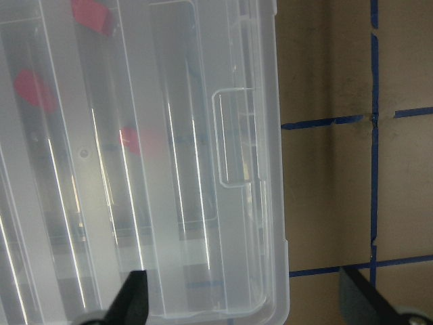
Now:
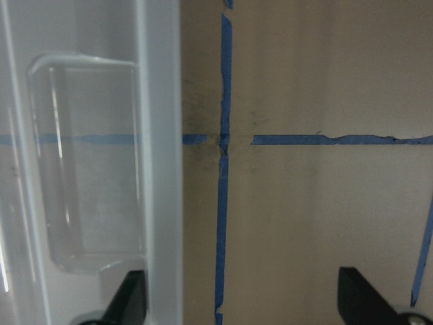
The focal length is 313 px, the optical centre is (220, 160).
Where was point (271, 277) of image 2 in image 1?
[411, 214]
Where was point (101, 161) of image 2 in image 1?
[293, 141]
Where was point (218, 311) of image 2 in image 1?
[373, 243]
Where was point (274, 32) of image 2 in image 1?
[406, 40]
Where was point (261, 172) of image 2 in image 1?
[401, 137]
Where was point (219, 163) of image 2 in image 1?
[372, 133]
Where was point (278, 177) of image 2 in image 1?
[413, 139]
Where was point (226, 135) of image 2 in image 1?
[376, 113]
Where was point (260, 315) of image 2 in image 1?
[403, 244]
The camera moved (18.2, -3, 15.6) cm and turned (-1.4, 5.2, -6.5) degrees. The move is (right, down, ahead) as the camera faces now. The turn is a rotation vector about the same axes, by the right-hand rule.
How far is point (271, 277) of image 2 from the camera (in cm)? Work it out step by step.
Same point in image 1: (411, 214)
Lens distortion: small
Corrected for the turn = (411, 214) rotated by (1.4, -5.2, 6.5) degrees = (367, 222)
Disparity in x = 367 − 271 = 96 px
Pixels from centre = 367 − 220 = 147 px
Depth = (focal length × move right − pixels from centre × move ahead) / disparity = (313 × 18.2 − 147 × 15.6) / 96 = (5696.6 − 2293.2) / 96 = 3403.4 / 96 = 35.5 cm
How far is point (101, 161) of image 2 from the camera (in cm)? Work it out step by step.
Same point in image 1: (293, 141)
Lens distortion: small
Corrected for the turn = (293, 141) rotated by (1.4, -5.2, 6.5) degrees = (266, 140)
Disparity in x = 266 − 101 = 165 px
Pixels from centre = 266 − 220 = 46 px
Depth = (focal length × move right − pixels from centre × move ahead) / disparity = (313 × 18.2 − 46 × 15.6) / 165 = (5696.6 − 717.6) / 165 = 4979 / 165 = 30.2 cm
